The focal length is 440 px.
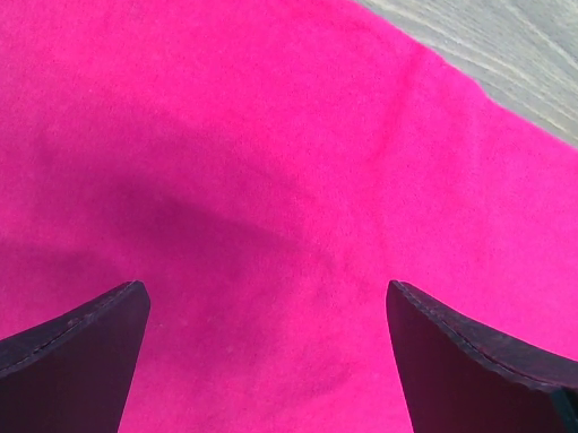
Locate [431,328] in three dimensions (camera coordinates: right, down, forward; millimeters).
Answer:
(34, 27, 105)

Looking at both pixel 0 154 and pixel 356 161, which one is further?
pixel 356 161

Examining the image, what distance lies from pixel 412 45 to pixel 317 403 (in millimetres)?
170

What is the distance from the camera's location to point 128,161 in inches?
6.58

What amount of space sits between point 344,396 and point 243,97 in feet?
0.482

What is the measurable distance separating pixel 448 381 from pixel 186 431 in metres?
0.137

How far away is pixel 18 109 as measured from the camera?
0.503ft

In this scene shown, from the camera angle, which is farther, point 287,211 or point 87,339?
point 287,211

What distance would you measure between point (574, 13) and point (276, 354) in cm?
22.1

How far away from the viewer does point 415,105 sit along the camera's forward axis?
0.203 m

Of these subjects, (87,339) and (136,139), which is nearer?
(87,339)

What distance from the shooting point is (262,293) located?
19.2 centimetres

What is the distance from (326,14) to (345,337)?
0.467 ft

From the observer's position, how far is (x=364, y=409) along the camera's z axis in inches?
8.57

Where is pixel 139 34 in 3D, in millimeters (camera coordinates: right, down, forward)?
(-54, -66, 163)

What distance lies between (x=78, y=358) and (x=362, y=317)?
0.460 ft

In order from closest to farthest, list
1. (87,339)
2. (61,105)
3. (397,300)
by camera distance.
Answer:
(87,339) < (397,300) < (61,105)

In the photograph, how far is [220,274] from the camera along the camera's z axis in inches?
7.26

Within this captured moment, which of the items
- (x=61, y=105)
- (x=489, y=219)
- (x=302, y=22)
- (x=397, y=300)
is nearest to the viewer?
(x=397, y=300)

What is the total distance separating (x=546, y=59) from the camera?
223 mm

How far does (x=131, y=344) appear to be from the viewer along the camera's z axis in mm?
133

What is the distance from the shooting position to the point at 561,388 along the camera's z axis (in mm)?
58

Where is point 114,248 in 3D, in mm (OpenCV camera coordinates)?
(-67, 12, 170)
